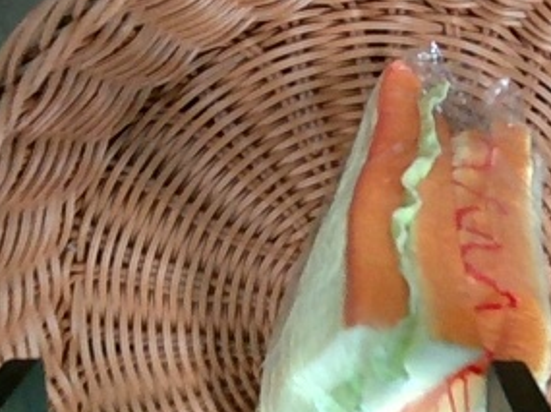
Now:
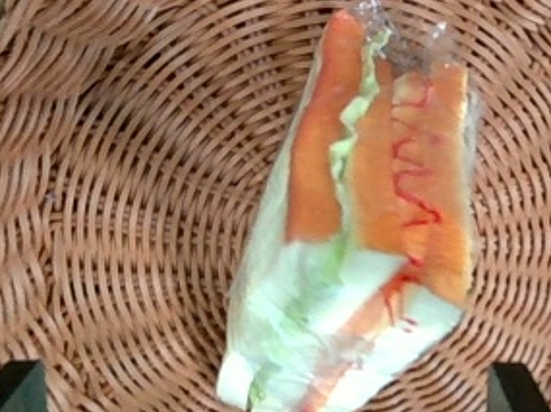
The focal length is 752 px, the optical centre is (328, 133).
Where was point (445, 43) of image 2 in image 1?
[508, 100]
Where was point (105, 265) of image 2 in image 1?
[128, 323]
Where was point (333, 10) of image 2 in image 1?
[387, 59]
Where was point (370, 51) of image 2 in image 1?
[429, 106]
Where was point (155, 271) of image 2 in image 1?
[181, 331]
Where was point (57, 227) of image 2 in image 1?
[77, 279]
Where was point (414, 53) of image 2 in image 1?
[473, 108]
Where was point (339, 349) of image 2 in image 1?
out of view
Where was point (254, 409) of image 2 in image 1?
out of view
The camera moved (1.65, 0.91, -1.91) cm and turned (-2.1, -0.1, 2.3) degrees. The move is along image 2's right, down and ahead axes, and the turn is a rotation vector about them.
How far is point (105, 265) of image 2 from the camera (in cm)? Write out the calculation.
Match in image 1: (128, 323)
Lens distortion: small
Corrected for the turn = (128, 323) rotated by (2.1, 0.1, -2.3) degrees = (138, 302)
Shift in y = 302 − 265 = 37 px
Pixels from centre = 302 − 133 = 169 px
Depth = (focal length × move down − pixels from centre × move ahead) ÷ shift = (752 × 0.91 − 169 × (-1.91)) ÷ 37 = (684.32 − (-322.79)) ÷ 37 = 1007.11 ÷ 37 = 27.2 cm
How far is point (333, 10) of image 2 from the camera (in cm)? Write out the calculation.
Match in image 1: (387, 59)
Lens distortion: small
Corrected for the turn = (387, 59) rotated by (2.1, 0.1, -2.3) degrees = (385, 29)
Shift in x = 385 − 333 = 52 px
Pixels from centre = 385 − 328 = 57 px
Depth = (focal length × move right − pixels from centre × move ahead) ÷ shift = (752 × 1.65 − 57 × (-1.91)) ÷ 52 = (1240.8 − (-108.87)) ÷ 52 = 1349.67 ÷ 52 = 26.0 cm
